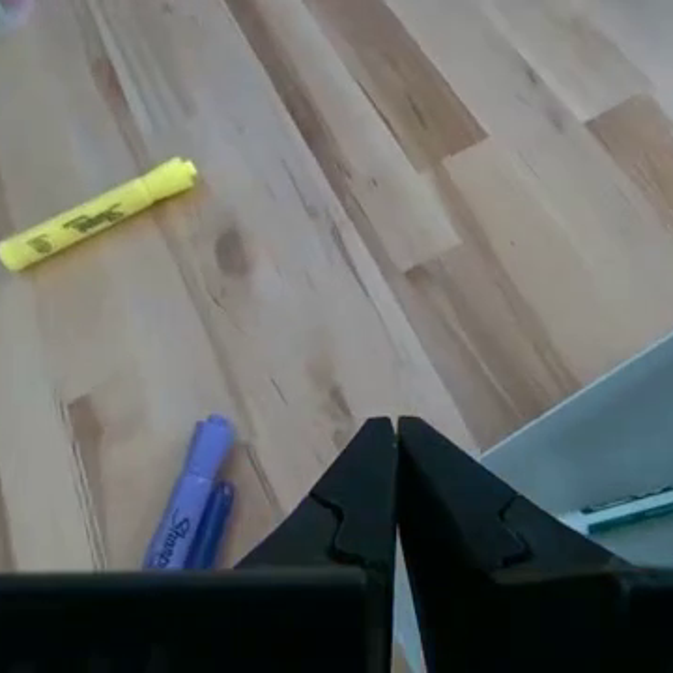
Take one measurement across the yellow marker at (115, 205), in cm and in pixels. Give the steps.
Actual span ≈ 12.4 cm
Endpoints: (1, 261), (196, 166)
Span in the image = √((196 - 1)² + (261 - 166)²) = 217 px
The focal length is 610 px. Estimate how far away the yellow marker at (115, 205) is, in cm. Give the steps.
Distance from the camera = focal length × actual span / span in the image = 610 × 12.4 / 217 = 34.9 cm
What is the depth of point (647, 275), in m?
0.28
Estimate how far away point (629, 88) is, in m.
0.32
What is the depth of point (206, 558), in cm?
26.5
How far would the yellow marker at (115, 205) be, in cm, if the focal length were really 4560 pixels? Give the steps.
Distance from the camera = focal length × actual span / span in the image = 4560 × 12.4 / 217 = 260.6 cm
